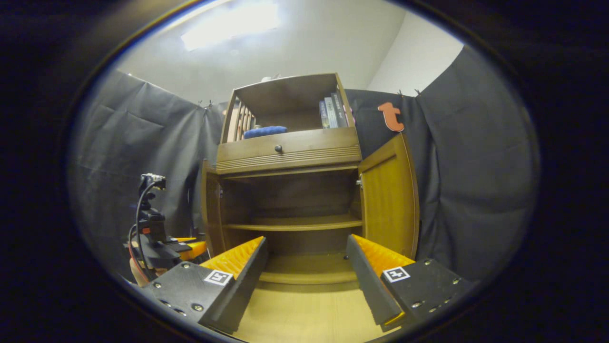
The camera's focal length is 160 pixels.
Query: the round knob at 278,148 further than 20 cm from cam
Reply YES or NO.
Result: YES
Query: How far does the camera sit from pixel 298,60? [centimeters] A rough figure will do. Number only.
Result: 156
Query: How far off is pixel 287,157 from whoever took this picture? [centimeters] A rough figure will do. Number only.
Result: 53
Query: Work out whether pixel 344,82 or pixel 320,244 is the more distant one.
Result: pixel 344,82
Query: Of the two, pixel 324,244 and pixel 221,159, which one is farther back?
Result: pixel 324,244
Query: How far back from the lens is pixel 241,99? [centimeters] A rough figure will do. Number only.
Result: 82
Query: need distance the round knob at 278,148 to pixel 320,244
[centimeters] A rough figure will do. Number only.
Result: 66
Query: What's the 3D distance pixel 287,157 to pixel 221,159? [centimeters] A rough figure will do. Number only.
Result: 29
